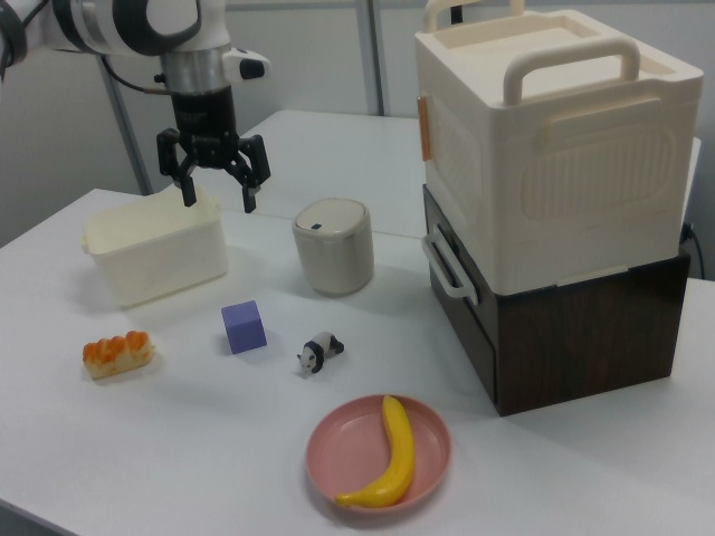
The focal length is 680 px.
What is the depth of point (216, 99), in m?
0.829
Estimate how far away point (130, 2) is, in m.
0.683
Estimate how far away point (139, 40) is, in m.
0.705
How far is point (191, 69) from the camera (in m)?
0.797
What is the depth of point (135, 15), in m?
0.689
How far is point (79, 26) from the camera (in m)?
0.716
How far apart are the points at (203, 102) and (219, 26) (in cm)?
9.0
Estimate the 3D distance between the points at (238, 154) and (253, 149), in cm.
4.7
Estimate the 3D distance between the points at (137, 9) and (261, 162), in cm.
25.3
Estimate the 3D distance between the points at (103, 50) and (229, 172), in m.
0.211
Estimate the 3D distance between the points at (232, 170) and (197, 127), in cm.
7.1
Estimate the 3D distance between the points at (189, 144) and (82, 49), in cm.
17.6
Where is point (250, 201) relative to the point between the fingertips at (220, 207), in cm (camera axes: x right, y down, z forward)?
4.6, -0.5, -2.8
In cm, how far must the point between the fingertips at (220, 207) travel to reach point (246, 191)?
5.9
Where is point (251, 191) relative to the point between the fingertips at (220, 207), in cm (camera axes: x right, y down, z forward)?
4.9, -1.7, -3.7
